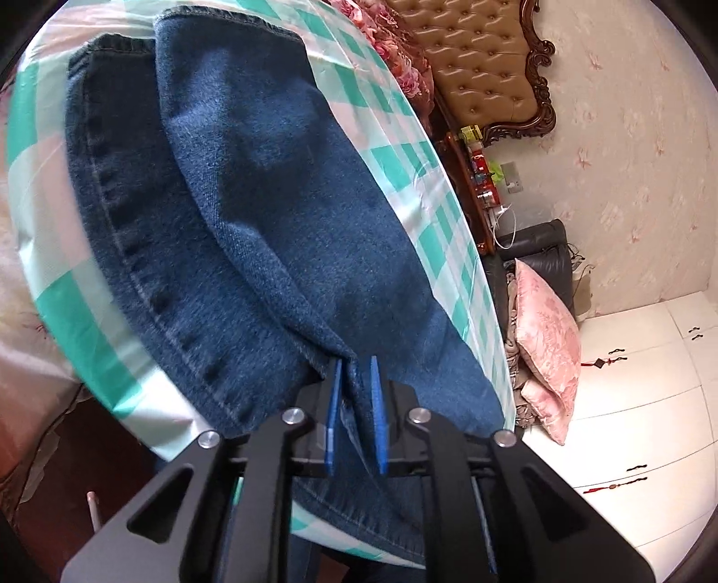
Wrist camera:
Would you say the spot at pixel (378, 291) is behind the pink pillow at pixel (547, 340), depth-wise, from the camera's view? no
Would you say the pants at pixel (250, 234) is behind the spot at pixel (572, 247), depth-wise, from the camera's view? no
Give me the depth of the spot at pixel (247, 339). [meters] 0.112
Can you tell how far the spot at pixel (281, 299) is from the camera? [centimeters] 11.9
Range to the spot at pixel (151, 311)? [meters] 0.082
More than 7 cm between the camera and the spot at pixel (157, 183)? yes
